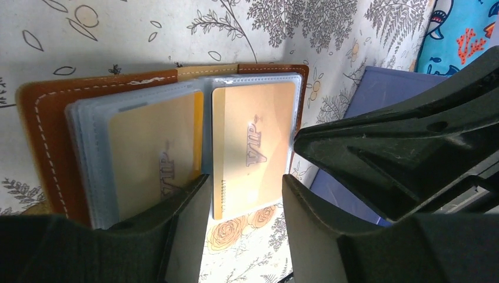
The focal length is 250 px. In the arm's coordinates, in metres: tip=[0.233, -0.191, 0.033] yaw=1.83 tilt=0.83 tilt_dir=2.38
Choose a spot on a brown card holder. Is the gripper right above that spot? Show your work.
Brown card holder: pixel (44, 97)
Spot straight below the gripper: (237, 170)
Error right in the image ≈ -0.078 m
Error up in the image ≈ 0.060 m
Image right, in the arm's axes = (cos(yaw), sin(yaw)) = (cos(1.83), sin(1.83)) = (-0.256, 0.967)
Image up, in the arm's axes = (-sin(yaw), cos(yaw)) = (-0.967, -0.256)
Move = error right * image right + error up * image up = -0.078 * (-0.256, 0.967) + 0.060 * (-0.967, -0.256) = (-0.038, -0.091) m
New position = tip + move = (0.233, -0.191) + (-0.038, -0.091) = (0.195, -0.282) m
Length of the move = sqrt((-0.038)^2 + (-0.091)^2) = 0.099 m
Lined up (within 0.02 m)? 0.099 >= 0.02, so no
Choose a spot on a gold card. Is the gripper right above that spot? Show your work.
Gold card: pixel (252, 107)
Spot straight below the gripper: (237, 170)
Error right in the image ≈ 0.011 m
Error up in the image ≈ 0.037 m
Image right, in the arm's axes = (cos(yaw), sin(yaw)) = (cos(1.83), sin(1.83)) = (-0.256, 0.967)
Image up, in the arm's axes = (-sin(yaw), cos(yaw)) = (-0.967, -0.256)
Move = error right * image right + error up * image up = 0.011 * (-0.256, 0.967) + 0.037 * (-0.967, -0.256) = (-0.039, 0.001) m
New position = tip + move = (0.233, -0.191) + (-0.039, 0.001) = (0.194, -0.190) m
Length of the move = sqrt((-0.039)^2 + 0.001^2) = 0.039 m
Lined up (within 0.02 m)? 0.039 >= 0.02, so no
